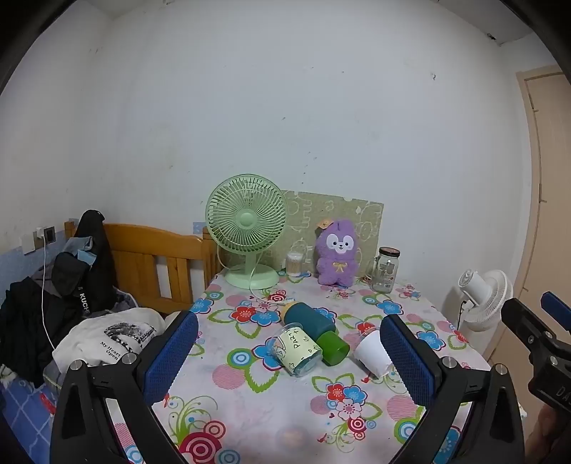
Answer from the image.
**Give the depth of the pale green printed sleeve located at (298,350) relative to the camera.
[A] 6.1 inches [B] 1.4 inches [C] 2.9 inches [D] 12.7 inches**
[D] 12.7 inches

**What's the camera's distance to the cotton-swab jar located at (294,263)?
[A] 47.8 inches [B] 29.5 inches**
[B] 29.5 inches

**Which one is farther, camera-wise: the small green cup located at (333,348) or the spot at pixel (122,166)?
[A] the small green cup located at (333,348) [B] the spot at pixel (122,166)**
[B] the spot at pixel (122,166)

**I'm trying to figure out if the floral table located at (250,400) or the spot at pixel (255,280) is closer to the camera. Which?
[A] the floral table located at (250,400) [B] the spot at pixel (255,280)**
[A] the floral table located at (250,400)

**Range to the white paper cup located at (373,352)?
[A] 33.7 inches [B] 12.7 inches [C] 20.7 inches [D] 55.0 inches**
[B] 12.7 inches

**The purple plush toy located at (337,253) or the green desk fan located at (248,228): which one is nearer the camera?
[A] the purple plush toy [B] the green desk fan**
[B] the green desk fan

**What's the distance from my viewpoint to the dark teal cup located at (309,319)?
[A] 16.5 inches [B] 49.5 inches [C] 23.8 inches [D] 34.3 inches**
[A] 16.5 inches

